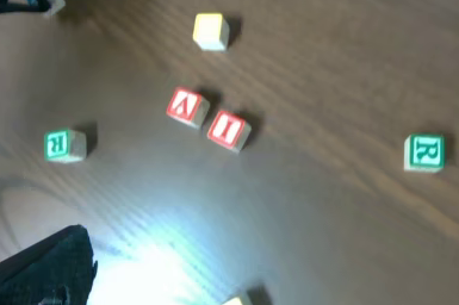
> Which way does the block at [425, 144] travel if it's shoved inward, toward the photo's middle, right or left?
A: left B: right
A
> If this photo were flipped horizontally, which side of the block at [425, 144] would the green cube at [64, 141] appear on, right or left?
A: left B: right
B
